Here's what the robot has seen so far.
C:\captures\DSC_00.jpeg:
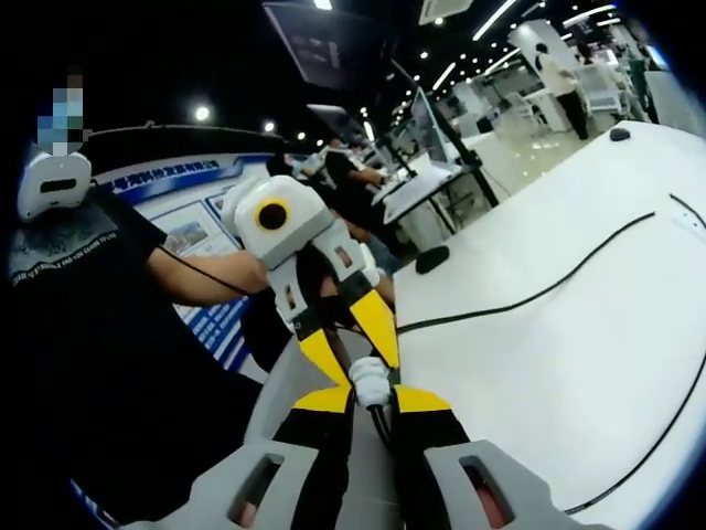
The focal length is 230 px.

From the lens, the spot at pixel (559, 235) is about 0.321 meters away.
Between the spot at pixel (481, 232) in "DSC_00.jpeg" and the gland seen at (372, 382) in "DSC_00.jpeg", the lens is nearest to the gland seen at (372, 382) in "DSC_00.jpeg".
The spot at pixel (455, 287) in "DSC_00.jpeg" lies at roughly 0.446 meters from the camera.
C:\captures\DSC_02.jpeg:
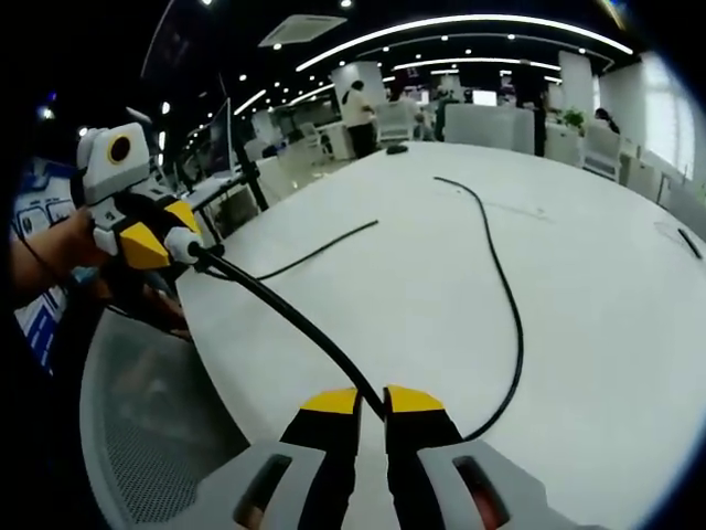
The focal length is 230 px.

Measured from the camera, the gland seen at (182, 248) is 0.108 meters away.
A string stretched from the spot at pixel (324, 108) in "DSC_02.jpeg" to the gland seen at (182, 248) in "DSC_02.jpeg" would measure 6.454 meters.
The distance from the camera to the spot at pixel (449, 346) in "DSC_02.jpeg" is 0.231 meters.
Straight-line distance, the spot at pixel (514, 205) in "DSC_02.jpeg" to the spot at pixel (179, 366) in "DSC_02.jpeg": 0.703 meters.
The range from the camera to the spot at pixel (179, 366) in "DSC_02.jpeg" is 0.262 meters.
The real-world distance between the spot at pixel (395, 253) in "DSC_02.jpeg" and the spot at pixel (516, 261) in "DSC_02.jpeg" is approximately 0.195 meters.
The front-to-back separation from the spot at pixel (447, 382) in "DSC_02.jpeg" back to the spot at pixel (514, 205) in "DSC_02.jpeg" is 0.216 meters.
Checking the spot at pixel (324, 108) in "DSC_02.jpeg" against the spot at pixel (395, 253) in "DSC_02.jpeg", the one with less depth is the spot at pixel (395, 253) in "DSC_02.jpeg".
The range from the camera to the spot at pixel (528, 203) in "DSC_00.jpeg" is 0.465 meters.
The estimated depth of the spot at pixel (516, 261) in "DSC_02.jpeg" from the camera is 0.299 meters.
